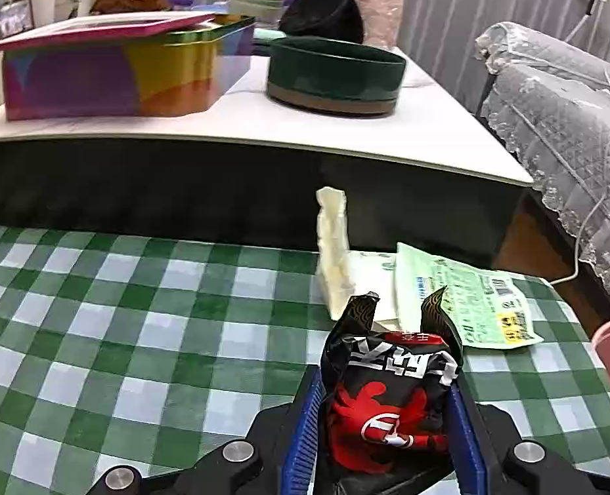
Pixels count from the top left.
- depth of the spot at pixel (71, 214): 341 mm
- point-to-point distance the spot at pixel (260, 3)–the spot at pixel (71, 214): 575 mm
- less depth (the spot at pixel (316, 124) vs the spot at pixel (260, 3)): the spot at pixel (316, 124)
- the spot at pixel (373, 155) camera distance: 304 mm
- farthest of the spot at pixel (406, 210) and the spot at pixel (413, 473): the spot at pixel (406, 210)
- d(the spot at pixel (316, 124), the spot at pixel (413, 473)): 297 mm
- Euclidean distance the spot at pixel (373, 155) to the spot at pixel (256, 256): 127 mm
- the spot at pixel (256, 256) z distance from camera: 341 mm
